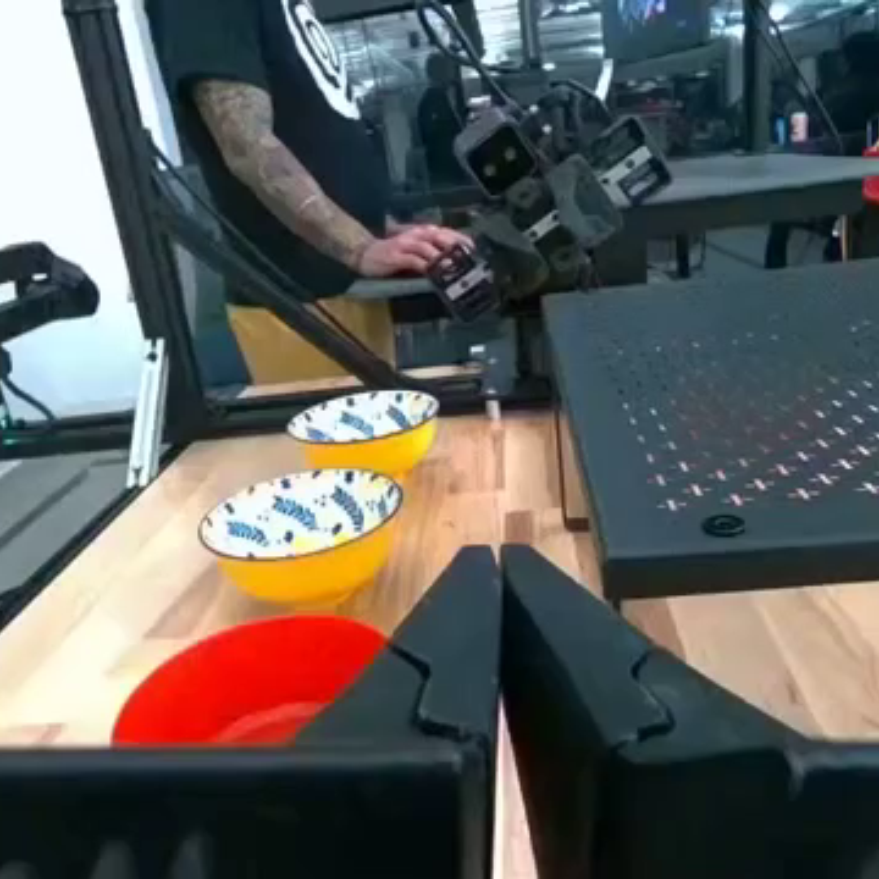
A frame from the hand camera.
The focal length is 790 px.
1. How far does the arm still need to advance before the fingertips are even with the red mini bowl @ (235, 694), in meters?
0.213 m.
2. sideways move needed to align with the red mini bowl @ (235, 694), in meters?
0.103 m to the left.
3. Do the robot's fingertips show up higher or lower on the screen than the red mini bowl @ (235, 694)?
Higher.
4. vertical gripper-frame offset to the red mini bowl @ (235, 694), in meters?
0.187 m down.
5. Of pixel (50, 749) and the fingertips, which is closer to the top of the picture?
The fingertips.
